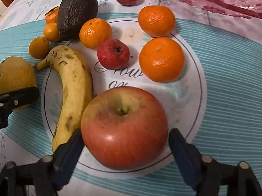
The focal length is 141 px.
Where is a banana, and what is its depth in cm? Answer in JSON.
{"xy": [72, 91], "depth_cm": 12.7}
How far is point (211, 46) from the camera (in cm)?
15.3
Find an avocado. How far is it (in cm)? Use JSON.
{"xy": [76, 13], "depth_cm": 15.2}
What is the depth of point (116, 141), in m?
0.08
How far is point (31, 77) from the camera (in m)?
0.14
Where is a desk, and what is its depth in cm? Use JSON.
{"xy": [241, 77], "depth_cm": 13.4}
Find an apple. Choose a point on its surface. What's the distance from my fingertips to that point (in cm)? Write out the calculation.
Where the fingertips would meet: pixel (127, 131), depth ≈ 12.9 cm
Apple: pixel (124, 128), depth ≈ 8.4 cm
Forward = object depth - fingertip depth = 8.4 - 12.9 = -4.5 cm
Right of the fingertips ≈ -0.2 cm
Down from the fingertips ≈ -1.5 cm
Total distance = sqrt(forward^2 + right^2 + down^2) = sqrt((-4.5)^2 + (-0.2)^2 + (-1.5)^2) = 4.7 cm
